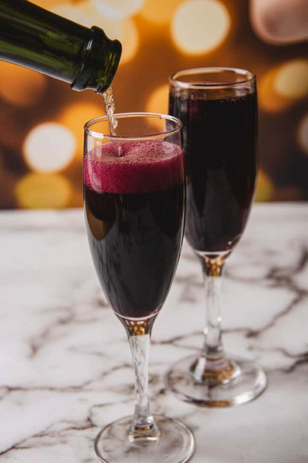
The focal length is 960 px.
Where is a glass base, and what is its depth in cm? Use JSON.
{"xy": [218, 389], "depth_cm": 60.5}
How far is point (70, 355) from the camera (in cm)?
62.9
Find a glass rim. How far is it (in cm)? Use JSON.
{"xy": [132, 137], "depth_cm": 48.2}
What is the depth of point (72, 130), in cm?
83.5
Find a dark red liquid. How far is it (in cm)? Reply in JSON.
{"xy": [135, 221], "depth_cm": 49.4}
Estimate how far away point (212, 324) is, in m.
0.620
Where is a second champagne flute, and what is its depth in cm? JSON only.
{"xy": [217, 218], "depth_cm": 57.5}
